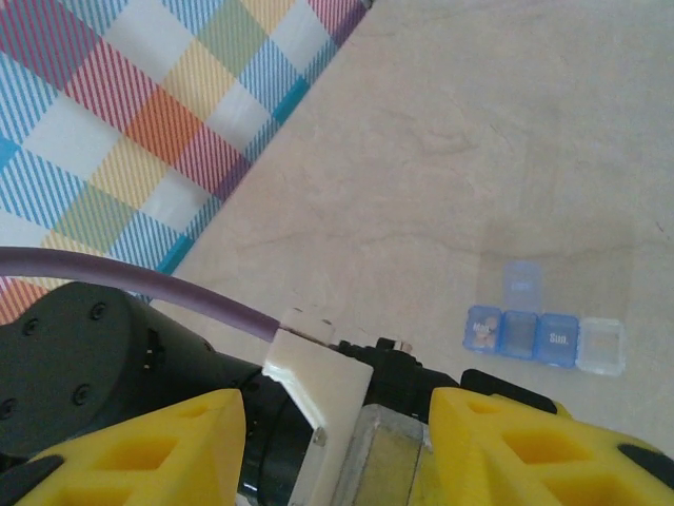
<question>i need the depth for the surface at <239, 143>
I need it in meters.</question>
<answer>About 0.716 meters.</answer>
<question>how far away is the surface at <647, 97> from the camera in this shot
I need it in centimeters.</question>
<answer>About 37.8 centimeters.</answer>
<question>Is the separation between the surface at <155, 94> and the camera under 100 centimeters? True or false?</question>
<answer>True.</answer>
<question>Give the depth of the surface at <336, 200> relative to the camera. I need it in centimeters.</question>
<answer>About 53.7 centimeters.</answer>
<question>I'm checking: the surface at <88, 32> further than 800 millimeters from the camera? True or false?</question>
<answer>False.</answer>
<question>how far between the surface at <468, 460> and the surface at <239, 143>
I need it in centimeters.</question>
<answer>About 70.9 centimeters.</answer>
